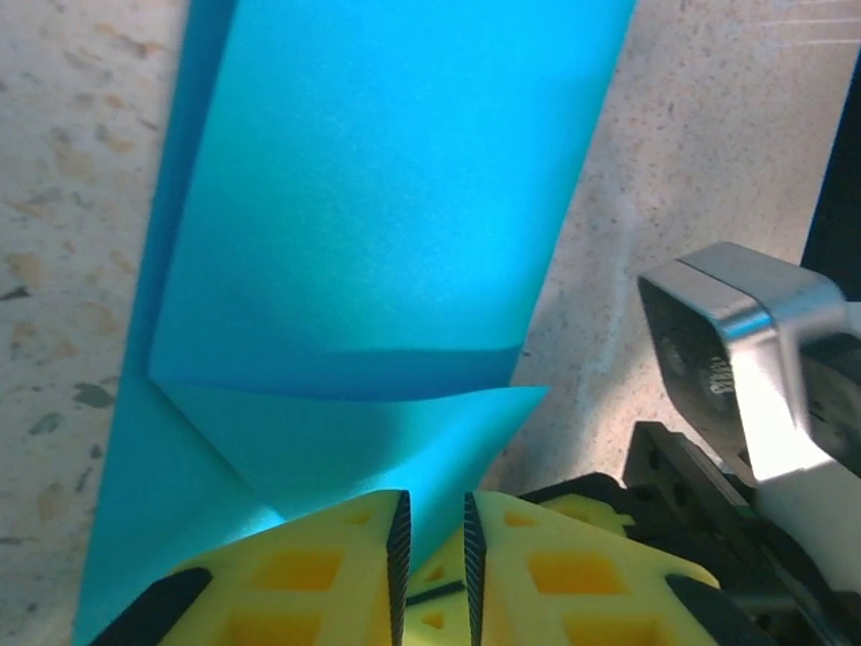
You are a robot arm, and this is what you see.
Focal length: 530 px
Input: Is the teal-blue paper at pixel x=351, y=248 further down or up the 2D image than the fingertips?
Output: up
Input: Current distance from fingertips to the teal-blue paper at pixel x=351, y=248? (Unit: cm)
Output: 5.0 centimetres
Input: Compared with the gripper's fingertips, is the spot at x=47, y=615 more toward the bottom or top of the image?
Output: bottom
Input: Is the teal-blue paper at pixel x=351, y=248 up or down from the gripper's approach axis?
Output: up
